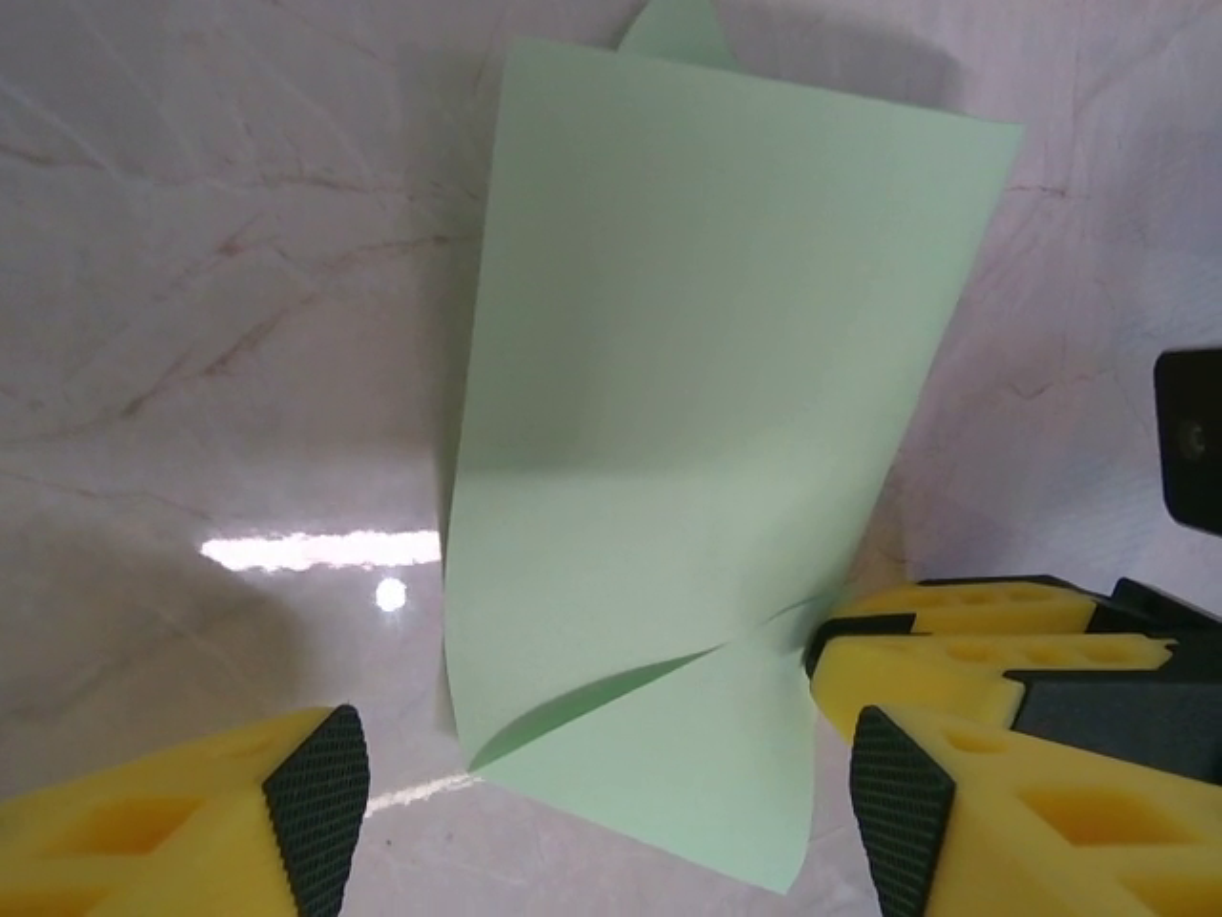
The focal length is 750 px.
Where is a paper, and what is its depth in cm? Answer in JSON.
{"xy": [728, 256], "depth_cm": 11.3}
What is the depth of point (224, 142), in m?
0.070
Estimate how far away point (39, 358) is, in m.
0.068
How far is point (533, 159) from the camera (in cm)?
8.9
